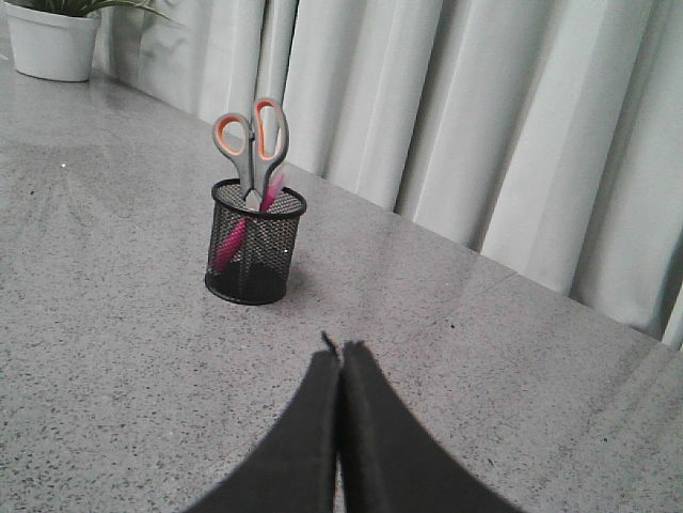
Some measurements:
1. Of the spot at <412, 197> and the spot at <617, 124>, which has the smaller depth?
the spot at <617, 124>
2. In three-dimensional space, how far apart are the spot at <96, 40> and the spot at <261, 446>?
138.5 centimetres
3. I'd like to know the distance between the spot at <205, 32> and the spot at <494, 188>.
63.4 centimetres
4. Distance between the spot at <200, 338> and the spot at <617, 124> please
55.8 centimetres
5. depth from camera for the spot at <494, 188>
77.2 centimetres
6. How much farther off is the spot at <96, 40> than the spot at <205, 32>?
22.0 centimetres
7. Could you estimate how far the spot at <200, 338> is from the camera?
43.3 centimetres
8. What's the camera depth reading for the spot at <261, 446>?
7.6 centimetres
